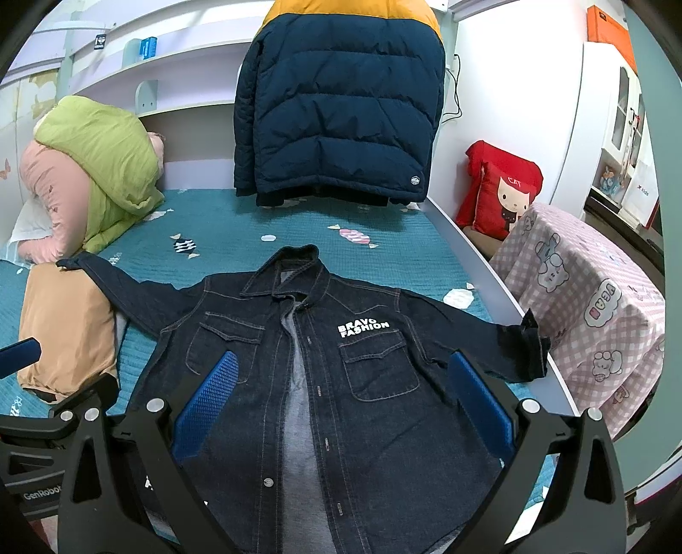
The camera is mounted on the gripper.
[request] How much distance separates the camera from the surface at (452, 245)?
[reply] 34.0 inches
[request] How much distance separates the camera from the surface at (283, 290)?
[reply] 23.2 inches
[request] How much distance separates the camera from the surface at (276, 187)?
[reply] 30.7 inches
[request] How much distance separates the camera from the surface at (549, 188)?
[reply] 48.9 inches
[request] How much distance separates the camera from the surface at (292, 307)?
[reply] 22.2 inches
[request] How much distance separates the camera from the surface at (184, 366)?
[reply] 15.9 inches
